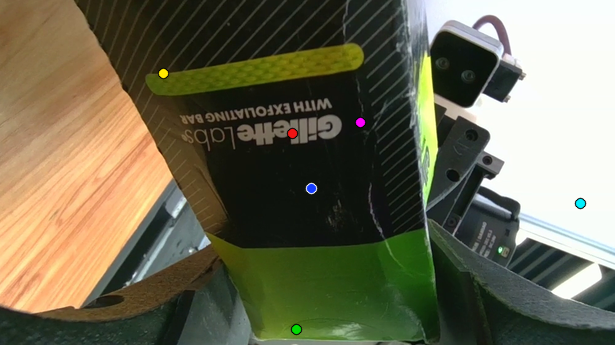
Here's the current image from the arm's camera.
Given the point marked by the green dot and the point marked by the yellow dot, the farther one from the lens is the point marked by the green dot.
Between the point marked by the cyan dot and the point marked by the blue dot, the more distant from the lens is the point marked by the cyan dot.
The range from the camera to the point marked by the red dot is 7 cm.
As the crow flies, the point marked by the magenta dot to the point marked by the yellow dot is 3 cm.
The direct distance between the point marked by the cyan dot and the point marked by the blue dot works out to 88 cm.
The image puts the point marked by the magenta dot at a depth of 7 cm.
